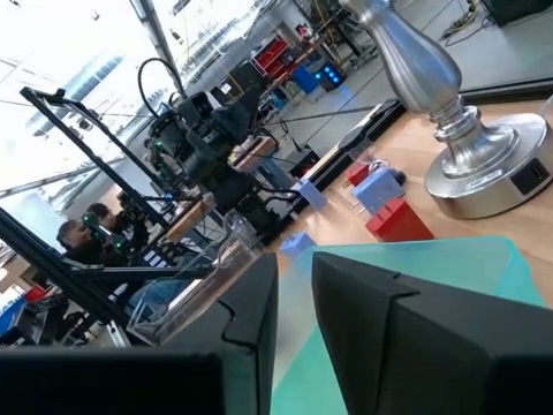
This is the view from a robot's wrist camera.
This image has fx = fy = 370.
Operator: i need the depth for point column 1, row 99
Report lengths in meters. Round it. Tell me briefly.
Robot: Point column 1, row 99 sits about 3.4 m away.
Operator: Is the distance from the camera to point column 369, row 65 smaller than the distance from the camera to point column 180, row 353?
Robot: No
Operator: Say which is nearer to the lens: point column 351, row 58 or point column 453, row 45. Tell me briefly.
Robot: Looks like point column 453, row 45.
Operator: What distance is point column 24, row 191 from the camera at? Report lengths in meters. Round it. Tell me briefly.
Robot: 3.8 m, roughly.
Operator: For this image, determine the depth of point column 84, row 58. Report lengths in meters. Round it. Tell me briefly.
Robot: It's about 4.0 m away.
